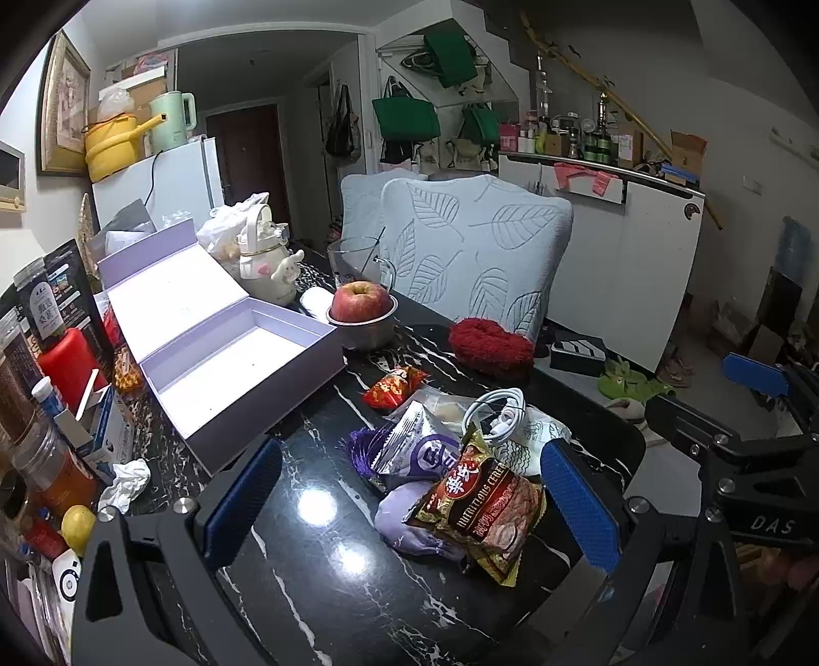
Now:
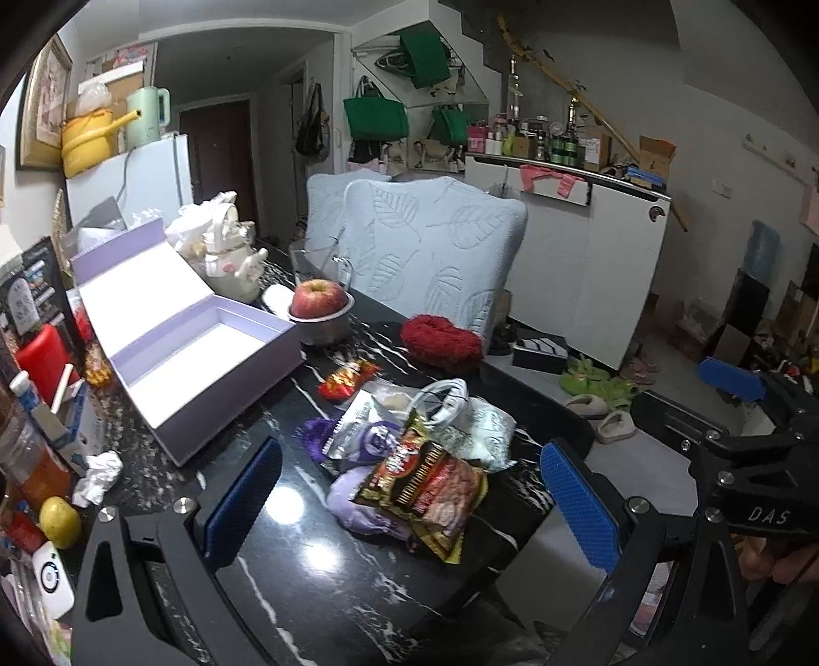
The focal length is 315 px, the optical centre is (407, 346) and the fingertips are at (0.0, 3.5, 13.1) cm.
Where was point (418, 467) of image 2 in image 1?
[480, 487]
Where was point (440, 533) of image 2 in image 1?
[498, 556]
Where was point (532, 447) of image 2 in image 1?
[586, 459]
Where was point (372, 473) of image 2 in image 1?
[429, 493]
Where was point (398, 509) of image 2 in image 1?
[456, 532]
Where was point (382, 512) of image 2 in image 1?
[437, 534]
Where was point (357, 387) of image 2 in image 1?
[405, 395]
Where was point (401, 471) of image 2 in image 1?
[460, 492]
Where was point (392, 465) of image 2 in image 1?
[452, 486]
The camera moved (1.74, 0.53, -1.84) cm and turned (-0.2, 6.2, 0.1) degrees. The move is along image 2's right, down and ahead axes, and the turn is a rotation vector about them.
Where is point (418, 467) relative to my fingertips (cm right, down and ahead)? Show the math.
Match in image 1: (480, 487)
Lens distortion: too large to triangulate
Estimated depth ≈ 19.2 cm
Right of the camera ≈ 0.7 cm
Down from the camera ≈ 7.8 cm
From the fingertips = (right, down, depth) - fingertips = (0.7, 7.8, 19.2) - (0.0, 3.5, 13.1) = (0.7, 4.3, 6.1) cm
Between the fingers? no
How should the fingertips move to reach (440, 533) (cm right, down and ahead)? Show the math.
Match in image 1: (498, 556)
Lens distortion: too large to triangulate
Estimated depth ≈ 18.0 cm
Right of the camera ≈ 2.1 cm
Down from the camera ≈ 12.3 cm
From the fingertips = (right, down, depth) - fingertips = (2.1, 12.3, 18.0) - (0.0, 3.5, 13.1) = (2.1, 8.8, 4.9) cm
Between the fingers? no
